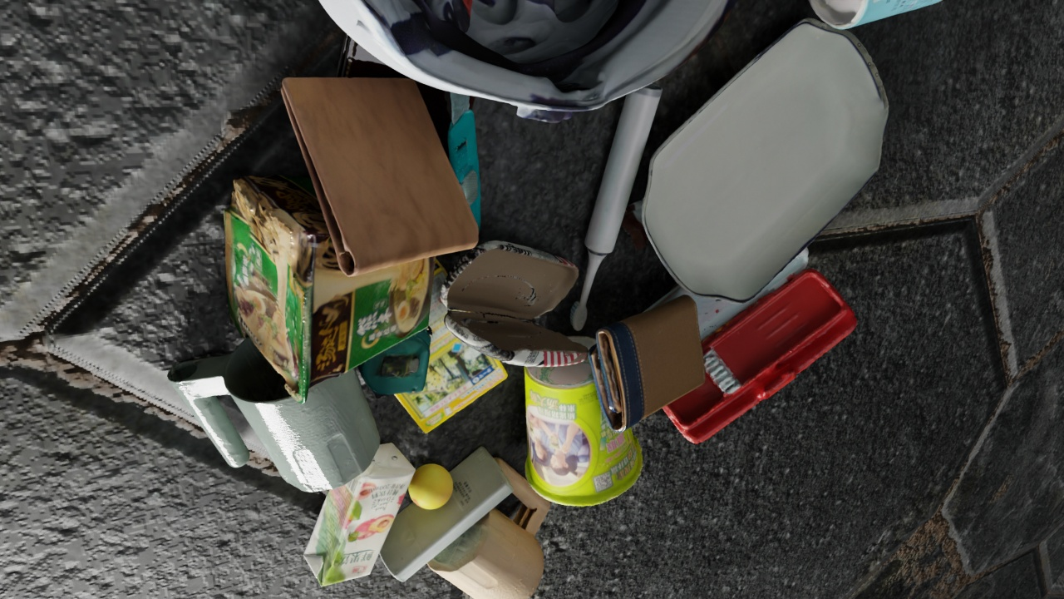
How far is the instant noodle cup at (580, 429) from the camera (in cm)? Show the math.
Edge pixels: (584, 360), (584, 506)
Real span across the view: about 13.2 cm
Apparent span = 506 - 360 = 146 px
Focal length: about 760 px
Distance = focal length * real span / apparent span = 760 * 13.2 / 146 = 68.7 cm
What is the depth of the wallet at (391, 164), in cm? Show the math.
Edge pixels: (341, 77), (402, 263)
Real span across the view: about 11.6 cm
Apparent span = sqrt((402 - 341)^2 + (263 - 77)^2) = 196 px
Distance = focal length * real span / apparent span = 760 * 11.6 / 196 = 45.0 cm
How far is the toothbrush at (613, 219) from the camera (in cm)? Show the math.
Edge pixels: (647, 86), (574, 329)
Real span across the view: about 21.1 cm
Apparent span = sqrt((647 - 574)^2 + (329 - 86)^2) = 254 px
Distance = focal length * real span / apparent span = 760 * 21.1 / 254 = 63.1 cm
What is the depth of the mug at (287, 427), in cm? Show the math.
Edge pixels: (168, 377), (379, 439)
Real span across the view: about 16.0 cm
Apparent span = sqrt((379 - 168)^2 + (439 - 377)^2) = 220 px
Distance = focal length * real span / apparent span = 760 * 16.0 / 220 = 55.3 cm
